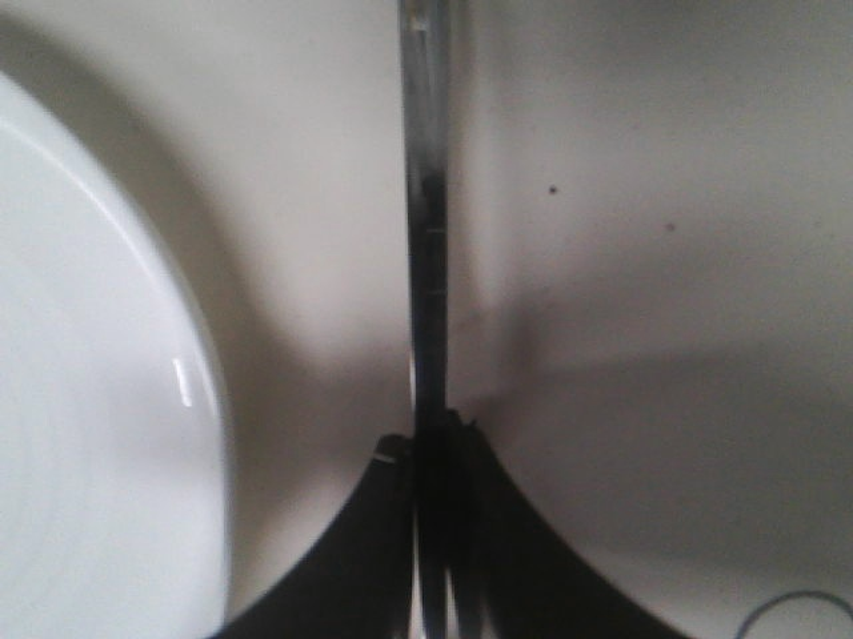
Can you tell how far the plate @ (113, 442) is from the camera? The photo places the plate @ (113, 442) at a depth of 13.8 centimetres.
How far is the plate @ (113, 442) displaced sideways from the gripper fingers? The side offset from the fingertips to the plate @ (113, 442) works out to 6.8 centimetres left.
